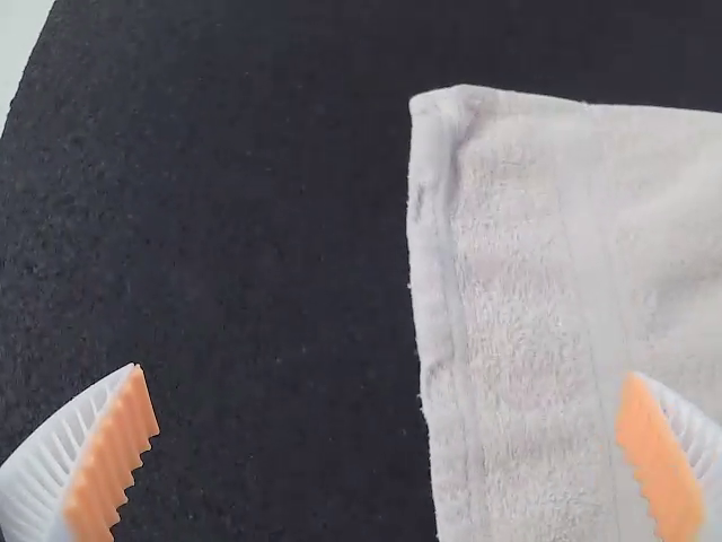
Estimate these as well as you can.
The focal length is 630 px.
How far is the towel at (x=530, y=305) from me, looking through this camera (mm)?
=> 237
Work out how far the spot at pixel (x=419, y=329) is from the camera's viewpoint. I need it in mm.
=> 230
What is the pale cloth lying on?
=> The pale cloth is lying on a dark, black-looking surface.
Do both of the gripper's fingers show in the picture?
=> Yes, both are partly visible
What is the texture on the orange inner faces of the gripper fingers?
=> Ridged, with wavy teeth
